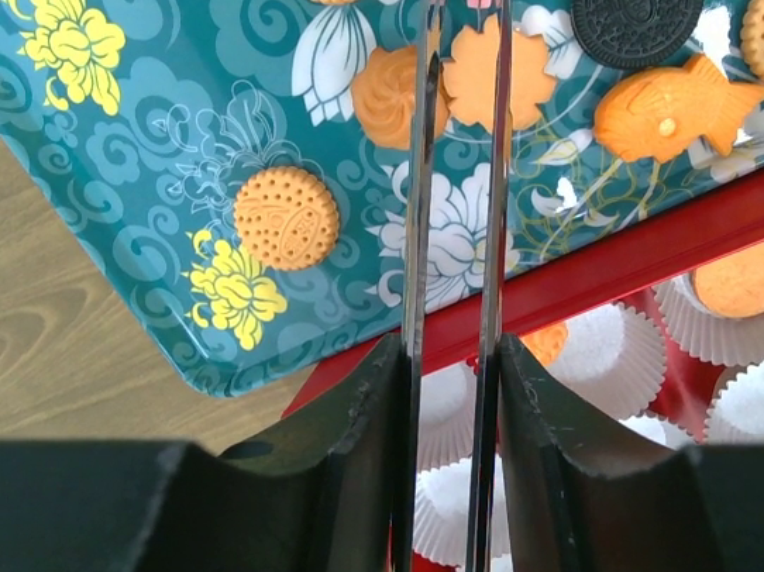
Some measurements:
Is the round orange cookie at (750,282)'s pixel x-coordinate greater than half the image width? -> Yes.
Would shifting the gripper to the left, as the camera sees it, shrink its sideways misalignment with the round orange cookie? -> No.
